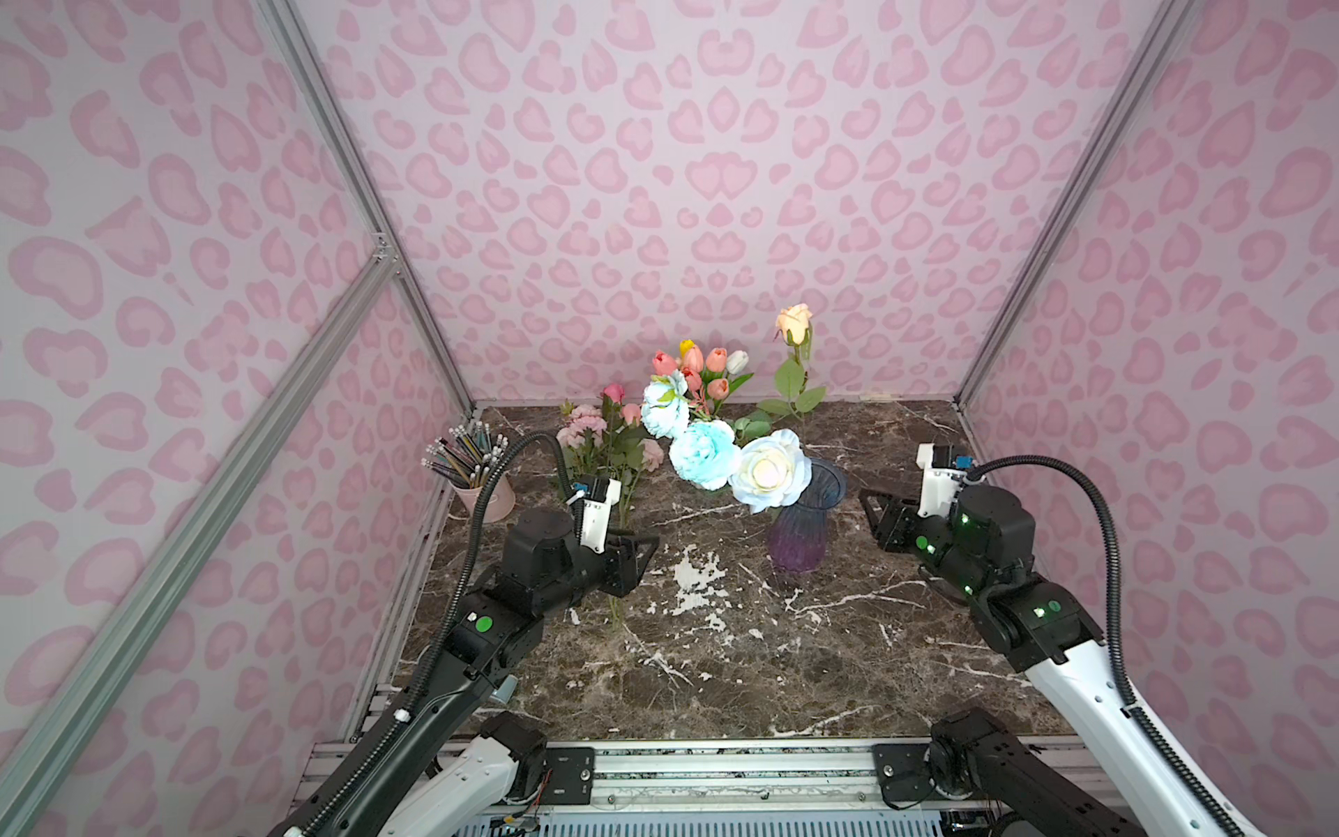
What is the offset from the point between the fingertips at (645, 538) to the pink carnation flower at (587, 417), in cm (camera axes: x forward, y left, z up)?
35.2, 14.9, 18.8
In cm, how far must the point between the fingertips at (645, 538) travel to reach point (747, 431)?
22.9
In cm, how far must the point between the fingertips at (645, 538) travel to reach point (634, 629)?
25.1
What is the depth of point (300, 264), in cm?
76.4
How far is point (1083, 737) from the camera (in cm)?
46.6
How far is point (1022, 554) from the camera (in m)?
0.519
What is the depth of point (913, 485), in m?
1.082
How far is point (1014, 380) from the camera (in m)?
1.097
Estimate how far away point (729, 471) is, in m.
0.569
